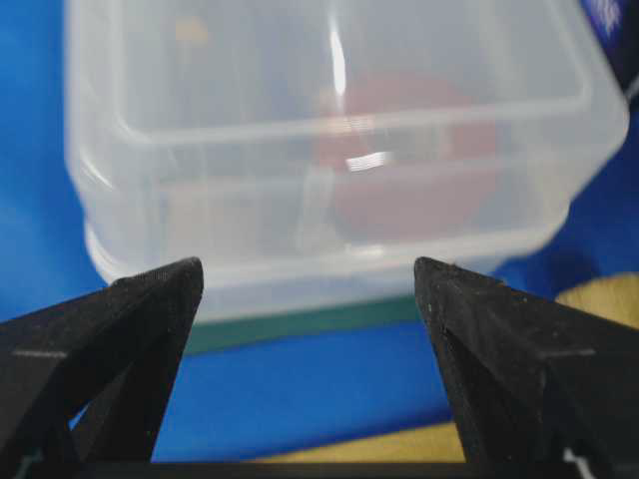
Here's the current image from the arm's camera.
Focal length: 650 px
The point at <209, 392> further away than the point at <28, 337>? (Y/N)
Y
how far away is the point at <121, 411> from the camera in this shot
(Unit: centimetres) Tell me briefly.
Looks like 12.1 centimetres.
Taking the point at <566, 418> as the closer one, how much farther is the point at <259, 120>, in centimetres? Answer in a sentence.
I'd say 28.1 centimetres.
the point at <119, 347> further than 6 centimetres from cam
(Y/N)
Y
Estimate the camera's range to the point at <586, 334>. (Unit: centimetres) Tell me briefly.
Roughly 9.5 centimetres from the viewpoint.
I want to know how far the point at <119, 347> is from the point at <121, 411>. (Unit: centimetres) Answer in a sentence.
I'd say 2.1 centimetres.
